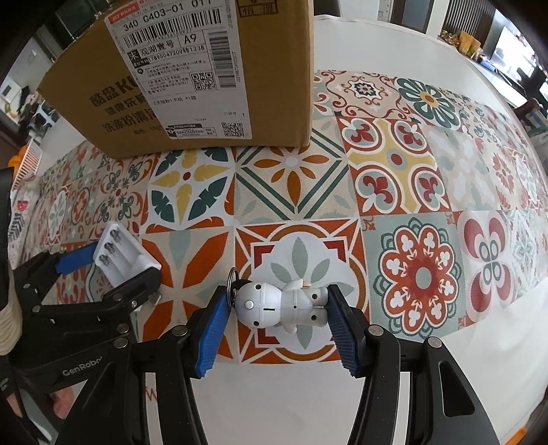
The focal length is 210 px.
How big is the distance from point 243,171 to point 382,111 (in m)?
0.155

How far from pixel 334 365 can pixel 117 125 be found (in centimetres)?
26.0

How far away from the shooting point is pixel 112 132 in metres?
0.137

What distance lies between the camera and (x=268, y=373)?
124mm

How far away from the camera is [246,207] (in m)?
0.156

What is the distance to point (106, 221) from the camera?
0.564 feet

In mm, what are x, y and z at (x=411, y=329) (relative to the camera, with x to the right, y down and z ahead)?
(98, 68, 120)

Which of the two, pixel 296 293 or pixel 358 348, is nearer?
pixel 358 348

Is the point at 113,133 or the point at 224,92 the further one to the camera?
the point at 113,133

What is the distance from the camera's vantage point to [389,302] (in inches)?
5.00

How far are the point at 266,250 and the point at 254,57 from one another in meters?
0.123

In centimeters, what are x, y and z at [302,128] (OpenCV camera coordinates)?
(1.9, -7.7, 13.7)

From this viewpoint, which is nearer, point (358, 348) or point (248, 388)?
point (358, 348)

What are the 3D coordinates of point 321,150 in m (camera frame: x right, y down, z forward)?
(0.037, -0.071, 0.162)

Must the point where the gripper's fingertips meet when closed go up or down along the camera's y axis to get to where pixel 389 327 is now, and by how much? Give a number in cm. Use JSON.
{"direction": "down", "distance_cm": 2.7}

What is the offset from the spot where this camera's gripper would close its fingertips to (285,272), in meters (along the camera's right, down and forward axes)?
(0.005, -0.012, 0.012)

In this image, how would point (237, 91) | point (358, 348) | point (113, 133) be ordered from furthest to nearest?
point (113, 133), point (237, 91), point (358, 348)

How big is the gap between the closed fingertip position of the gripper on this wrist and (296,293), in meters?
0.024

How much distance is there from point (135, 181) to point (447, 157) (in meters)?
0.320

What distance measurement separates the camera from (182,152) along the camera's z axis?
18.0 centimetres

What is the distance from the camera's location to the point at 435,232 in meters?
0.134

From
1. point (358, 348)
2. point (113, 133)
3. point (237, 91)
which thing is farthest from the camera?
point (113, 133)

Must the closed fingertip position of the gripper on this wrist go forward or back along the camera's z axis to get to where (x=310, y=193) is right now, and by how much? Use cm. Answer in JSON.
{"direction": "forward", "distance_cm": 2.3}

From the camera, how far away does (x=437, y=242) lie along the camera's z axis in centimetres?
13.2

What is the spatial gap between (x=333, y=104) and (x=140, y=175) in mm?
209

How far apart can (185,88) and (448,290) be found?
0.238 meters

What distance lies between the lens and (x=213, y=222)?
0.156m
